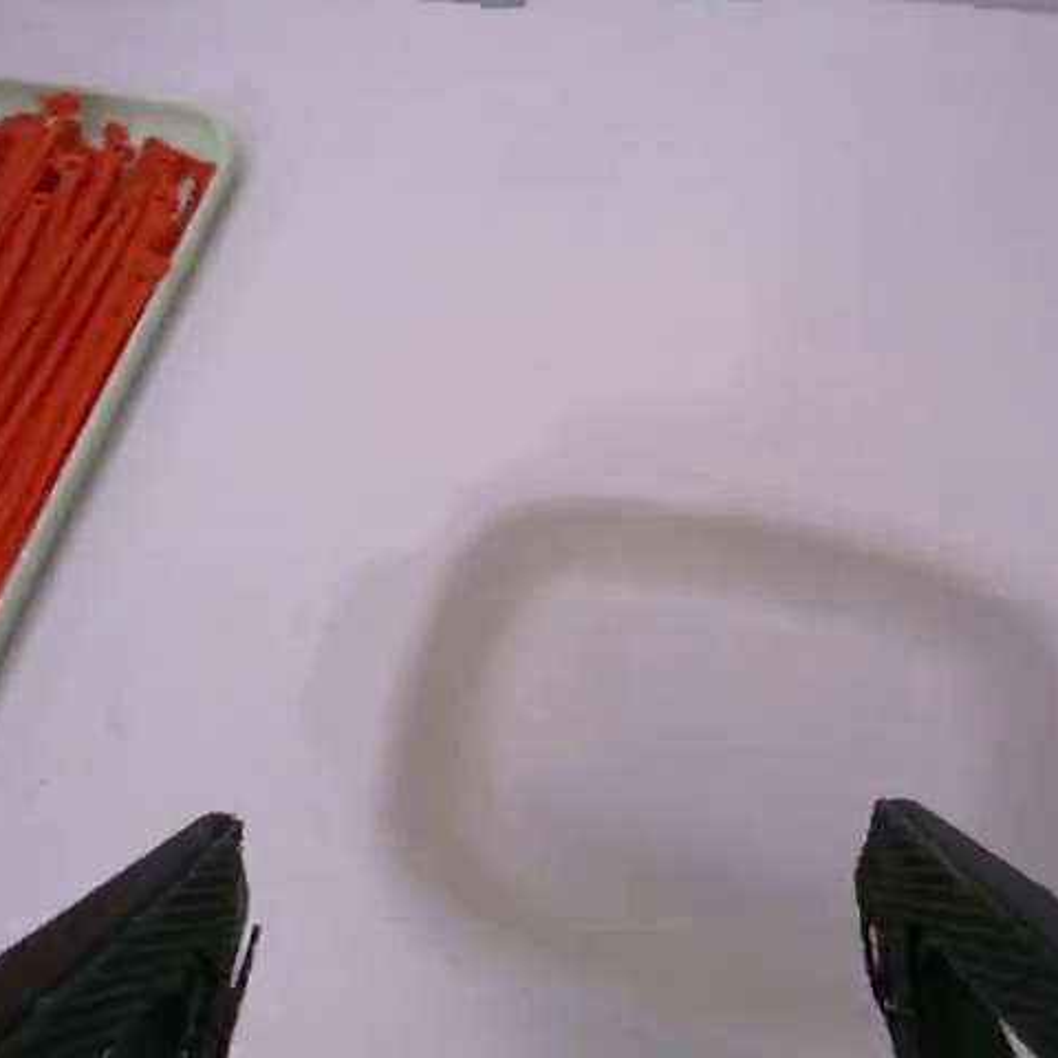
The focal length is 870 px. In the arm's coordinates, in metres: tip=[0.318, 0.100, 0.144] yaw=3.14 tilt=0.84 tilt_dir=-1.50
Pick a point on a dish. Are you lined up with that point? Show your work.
Dish: at (728, 728)
Spot straight below the gripper: (610, 878)
Gap right in the image ≈ 0.039 m
Gap up in the image ≈ 0.044 m
Image right, in the arm's axes = (cos(yaw), sin(yaw)) = (cos(3.14), sin(3.14)) = (-1.000, 0.002)
Image up, in the arm's axes = (-sin(yaw), cos(yaw)) = (-0.002, -1.000)
Move = gap right × image right + gap up × image up = 0.039 × (-1.000, 0.002) + 0.044 × (-0.002, -1.000) = (-0.039, -0.044) m
Goal = tip + move = (0.318, 0.100) + (-0.039, -0.044) = (0.279, 0.056) m
Length of the move = √((-0.039)² + (-0.044)²) = 0.059 m
Lined up (within 0.02 m)? 0.059 ≥ 0.02, so no
